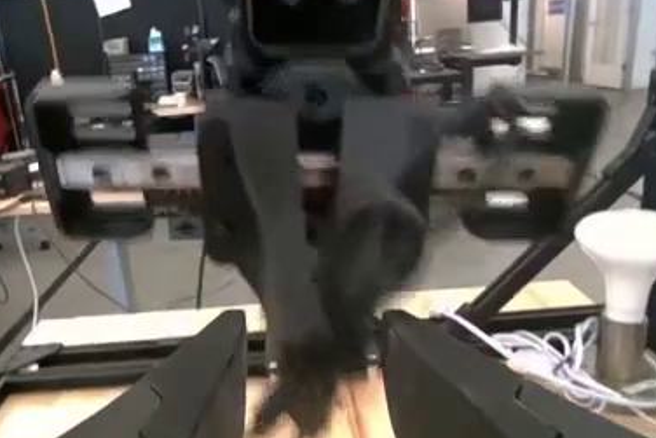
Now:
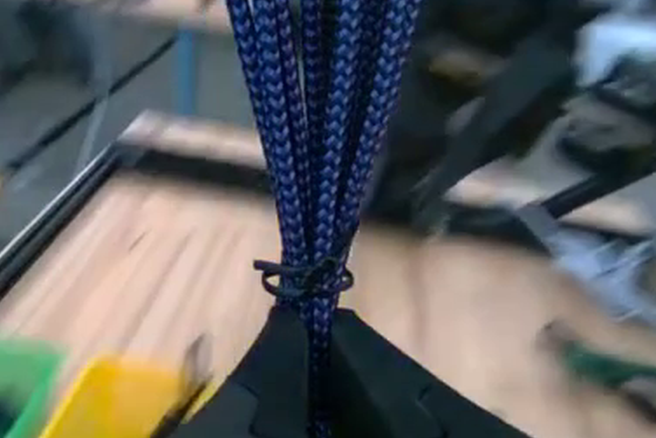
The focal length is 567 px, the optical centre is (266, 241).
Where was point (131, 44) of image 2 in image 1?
[64, 243]
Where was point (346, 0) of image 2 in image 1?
moved
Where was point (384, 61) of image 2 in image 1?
moved
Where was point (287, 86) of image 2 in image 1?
moved
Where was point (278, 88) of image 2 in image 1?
moved
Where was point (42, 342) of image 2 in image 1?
out of view
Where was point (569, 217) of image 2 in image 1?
[507, 309]
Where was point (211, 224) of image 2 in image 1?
hidden
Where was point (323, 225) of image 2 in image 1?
moved
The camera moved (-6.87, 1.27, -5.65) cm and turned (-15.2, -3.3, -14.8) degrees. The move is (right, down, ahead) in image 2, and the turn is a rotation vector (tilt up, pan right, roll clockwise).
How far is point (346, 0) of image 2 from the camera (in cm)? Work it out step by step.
Same point in image 1: it moved, so can't triangulate
Depth ≈ 8.5 cm
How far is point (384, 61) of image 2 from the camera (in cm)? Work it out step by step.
Same point in image 1: it moved, so can't triangulate
Depth ≈ 8.8 cm
